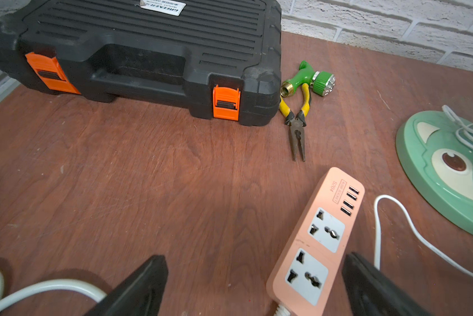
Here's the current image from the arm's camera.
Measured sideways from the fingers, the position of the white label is 5 inches to the left.
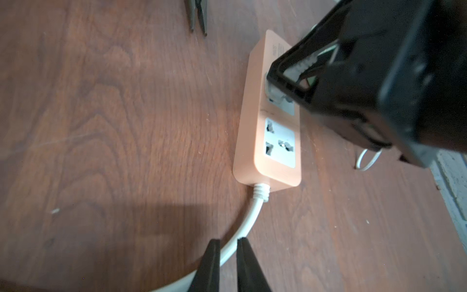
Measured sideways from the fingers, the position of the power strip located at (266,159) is 1 inch to the right.
